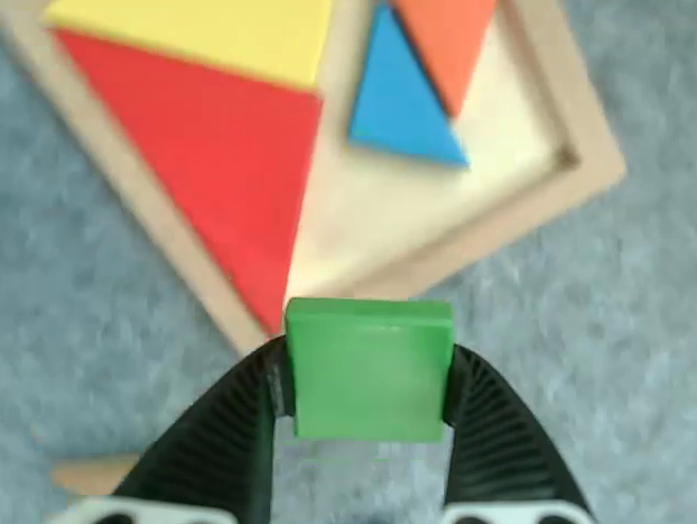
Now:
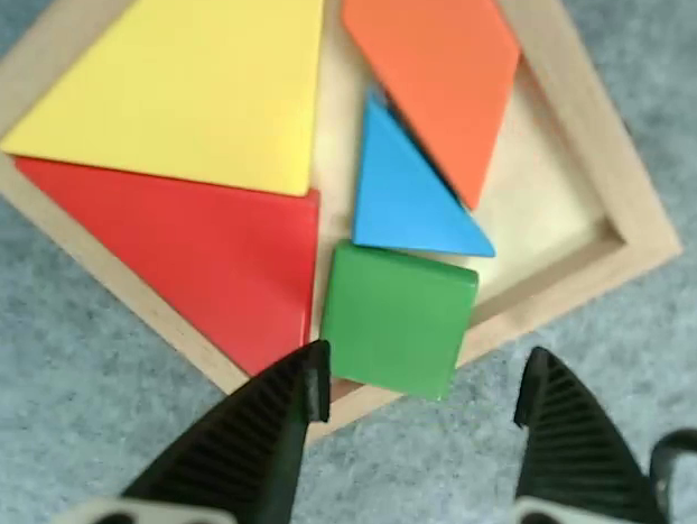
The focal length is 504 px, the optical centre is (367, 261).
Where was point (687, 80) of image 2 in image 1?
[629, 31]
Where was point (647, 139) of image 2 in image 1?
[598, 81]
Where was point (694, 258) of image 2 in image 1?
[637, 196]
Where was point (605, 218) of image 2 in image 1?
[564, 148]
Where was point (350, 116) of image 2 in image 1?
[355, 30]
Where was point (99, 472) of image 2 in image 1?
[47, 408]
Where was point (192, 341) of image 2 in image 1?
[180, 241]
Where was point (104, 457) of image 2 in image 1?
[57, 388]
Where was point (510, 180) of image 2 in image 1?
[487, 104]
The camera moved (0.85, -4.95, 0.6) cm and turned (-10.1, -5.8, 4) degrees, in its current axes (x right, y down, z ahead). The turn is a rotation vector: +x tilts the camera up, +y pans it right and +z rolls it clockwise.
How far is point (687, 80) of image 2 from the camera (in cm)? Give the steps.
In image 1: (629, 31)
Lens distortion: small
Without the rotation = (629, 31) rotated by (10.1, 5.8, -4) degrees = (709, -131)
Parallax in y = -131 - 80 = -211 px
Pixels from centre = -131 - 261 = -392 px
Depth = (focal length * move down - pixels from centre * move ahead) / parallax = (504 * (-4.95) - (-392) * 0.6) / (-211) = (-2494.8 - (-235.2)) / (-211) = -2259.6 / (-211) = 10.7 cm
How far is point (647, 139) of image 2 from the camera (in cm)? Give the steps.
In image 1: (598, 81)
Lens distortion: small
Without the rotation = (598, 81) rotated by (10.1, 5.8, -4) degrees = (669, -62)
Parallax in y = -62 - 139 = -201 px
Pixels from centre = -62 - 261 = -323 px
Depth = (focal length * move down - pixels from centre * move ahead) / parallax = (504 * (-4.95) - (-323) * 0.6) / (-201) = (-2494.8 - (-193.8)) / (-201) = -2301 / (-201) = 11.4 cm
